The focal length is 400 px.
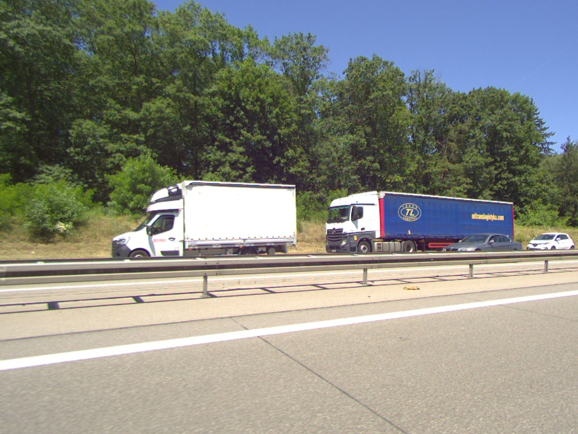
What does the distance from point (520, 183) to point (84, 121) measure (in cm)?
6253

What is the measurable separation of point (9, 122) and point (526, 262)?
132 feet

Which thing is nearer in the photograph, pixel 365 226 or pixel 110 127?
pixel 365 226

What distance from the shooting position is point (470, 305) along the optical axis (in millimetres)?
7000

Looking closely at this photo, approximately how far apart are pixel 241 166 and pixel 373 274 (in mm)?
31502

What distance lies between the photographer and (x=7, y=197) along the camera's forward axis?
24754mm

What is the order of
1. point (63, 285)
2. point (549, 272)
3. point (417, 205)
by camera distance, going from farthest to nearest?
point (417, 205)
point (549, 272)
point (63, 285)

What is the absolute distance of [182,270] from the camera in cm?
739

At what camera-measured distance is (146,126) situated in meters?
46.5

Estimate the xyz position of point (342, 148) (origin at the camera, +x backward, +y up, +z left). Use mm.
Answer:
(-49746, 8141, -6672)

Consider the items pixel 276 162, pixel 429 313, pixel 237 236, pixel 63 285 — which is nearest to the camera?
pixel 429 313

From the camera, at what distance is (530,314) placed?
6.34 meters

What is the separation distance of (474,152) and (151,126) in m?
47.2

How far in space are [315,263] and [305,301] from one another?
160 centimetres

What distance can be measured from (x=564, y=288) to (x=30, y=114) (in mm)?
43241

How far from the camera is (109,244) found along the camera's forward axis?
25584mm

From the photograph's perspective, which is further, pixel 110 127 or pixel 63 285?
pixel 110 127

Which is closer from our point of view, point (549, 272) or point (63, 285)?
point (63, 285)

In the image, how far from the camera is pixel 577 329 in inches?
216

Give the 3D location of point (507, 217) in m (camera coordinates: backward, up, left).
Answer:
(-31.04, -0.01, -17.38)

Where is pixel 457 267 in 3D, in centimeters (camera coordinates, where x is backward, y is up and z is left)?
(-1325, -165, -570)

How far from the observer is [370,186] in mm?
54273

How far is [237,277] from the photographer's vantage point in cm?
1062
